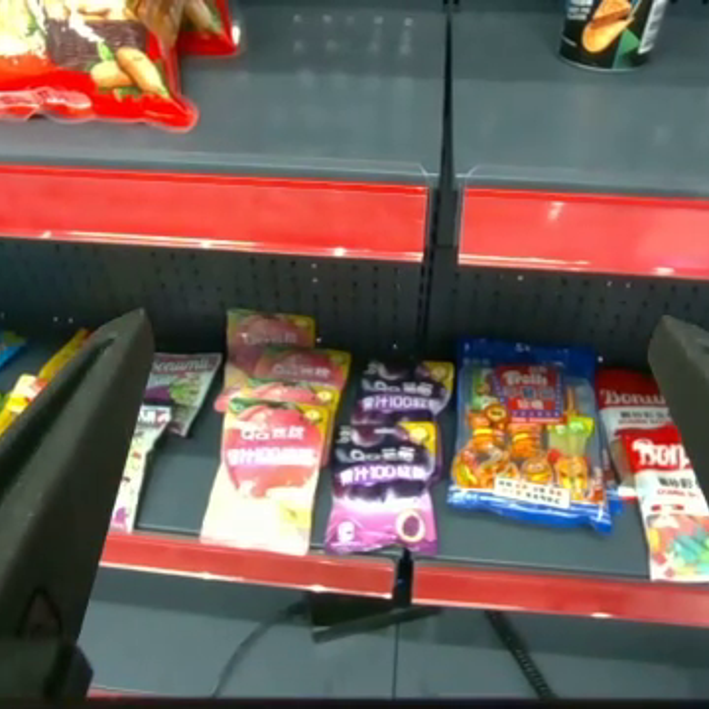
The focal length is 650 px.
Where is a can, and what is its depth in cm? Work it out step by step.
Position in the image: (627, 40)
Edge pixels: (562, 35), (656, 35)
Size in pixels = 656 - 562 = 94 px
Physical size ≈ 6.2 cm
Distance = focal length * physical size / size in pixels = 650 * 6.2 / 94 = 42.9 cm
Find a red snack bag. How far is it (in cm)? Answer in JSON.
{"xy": [71, 60], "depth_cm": 39.2}
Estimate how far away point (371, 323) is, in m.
0.801
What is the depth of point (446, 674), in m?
0.899
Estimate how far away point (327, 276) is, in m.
0.761
